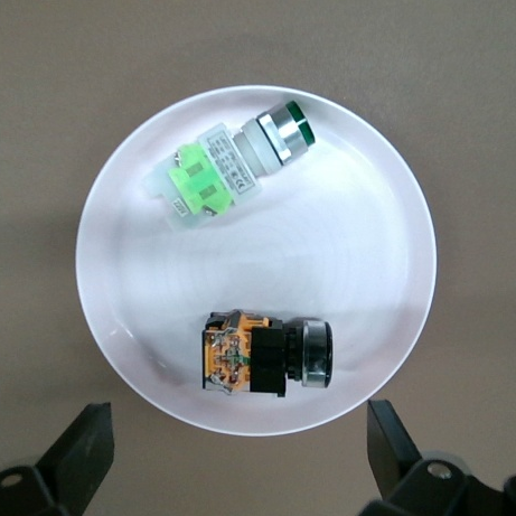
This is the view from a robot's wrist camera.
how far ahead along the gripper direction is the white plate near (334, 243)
Estimated 3.2in.
